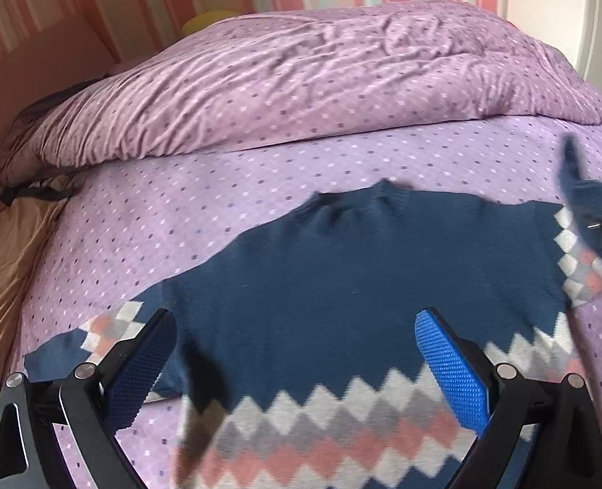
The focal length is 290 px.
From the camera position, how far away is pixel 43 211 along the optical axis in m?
0.577

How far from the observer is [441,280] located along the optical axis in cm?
35.5

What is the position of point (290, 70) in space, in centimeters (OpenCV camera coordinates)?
(-2.0, -36.3, 53.2)

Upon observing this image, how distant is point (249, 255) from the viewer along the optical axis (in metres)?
0.421

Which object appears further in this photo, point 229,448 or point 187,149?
point 187,149

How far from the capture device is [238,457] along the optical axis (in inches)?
10.17

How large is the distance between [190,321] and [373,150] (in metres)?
0.440

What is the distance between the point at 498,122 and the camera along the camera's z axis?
544 mm

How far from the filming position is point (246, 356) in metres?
0.340

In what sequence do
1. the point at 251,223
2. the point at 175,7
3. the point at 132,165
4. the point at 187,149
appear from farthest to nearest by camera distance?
the point at 175,7 > the point at 132,165 > the point at 187,149 > the point at 251,223

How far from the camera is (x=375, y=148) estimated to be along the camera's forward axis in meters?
0.533

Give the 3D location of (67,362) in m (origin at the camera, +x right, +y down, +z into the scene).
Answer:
(-0.399, 0.213, 0.352)

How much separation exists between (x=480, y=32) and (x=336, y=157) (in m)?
0.642

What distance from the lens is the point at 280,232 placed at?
17.06 inches

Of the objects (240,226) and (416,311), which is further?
(240,226)

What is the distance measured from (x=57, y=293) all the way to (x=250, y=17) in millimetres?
969

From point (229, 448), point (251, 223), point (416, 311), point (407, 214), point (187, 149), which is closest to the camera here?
point (229, 448)

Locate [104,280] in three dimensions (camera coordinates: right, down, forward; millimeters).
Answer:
(-370, 73, 457)

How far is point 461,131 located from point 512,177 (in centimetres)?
16.0

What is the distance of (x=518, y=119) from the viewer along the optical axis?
539mm

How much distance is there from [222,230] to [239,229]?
0.098 feet

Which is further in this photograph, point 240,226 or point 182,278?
point 240,226

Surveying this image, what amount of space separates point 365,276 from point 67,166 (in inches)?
32.23
